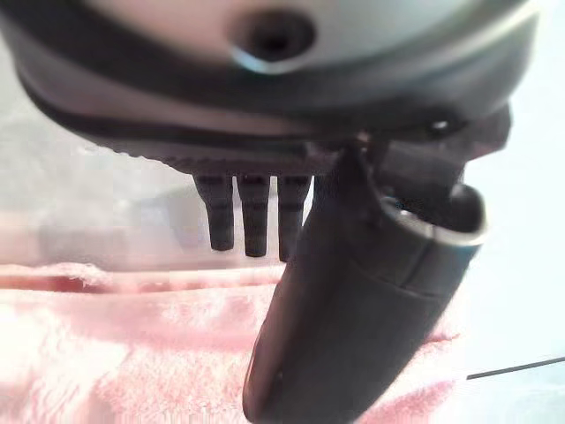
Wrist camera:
### closer to camera: the surface at (78, 191) or the surface at (527, 388)?
The surface at (78, 191).

### Guess how far the surface at (397, 374) is from the lens. (in cm) Write numbers in words.
Six centimetres.

### is the surface at (512, 306) closer than 10 centimetres to the camera
Answer yes or no.
No.

### Is the surface at (184, 175) out past 40 centimetres from the camera? Answer yes or no.
No.

### From where the camera stands, is the surface at (540, 390) or the surface at (334, 376) closer?
The surface at (334, 376).

